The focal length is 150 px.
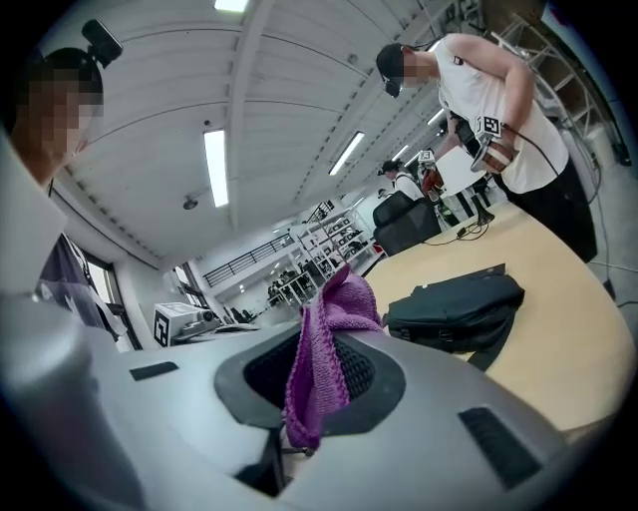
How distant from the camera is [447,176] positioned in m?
0.527

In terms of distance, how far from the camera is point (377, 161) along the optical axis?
15.014ft

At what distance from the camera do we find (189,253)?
114.01 inches

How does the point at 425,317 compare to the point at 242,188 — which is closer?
the point at 425,317

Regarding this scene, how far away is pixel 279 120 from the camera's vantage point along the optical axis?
1.690 m

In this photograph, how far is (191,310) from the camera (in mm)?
216

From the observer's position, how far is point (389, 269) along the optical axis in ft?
2.991

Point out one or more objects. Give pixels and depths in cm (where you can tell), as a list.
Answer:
- backpack [457, 306]
- cloth [323, 348]: 8.3 cm

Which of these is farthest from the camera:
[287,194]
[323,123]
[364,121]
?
[287,194]

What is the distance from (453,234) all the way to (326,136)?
286.3 centimetres

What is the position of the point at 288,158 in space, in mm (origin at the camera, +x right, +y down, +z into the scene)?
(-506, -1742, 2535)

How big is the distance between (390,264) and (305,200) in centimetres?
370.5

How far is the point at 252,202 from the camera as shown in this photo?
9.986ft

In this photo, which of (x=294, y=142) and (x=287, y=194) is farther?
(x=287, y=194)

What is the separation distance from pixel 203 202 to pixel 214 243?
1.423m

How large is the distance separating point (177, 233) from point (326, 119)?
3.355 meters

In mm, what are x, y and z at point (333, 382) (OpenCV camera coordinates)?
(10, 75, 70)

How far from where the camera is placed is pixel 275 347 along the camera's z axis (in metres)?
0.072
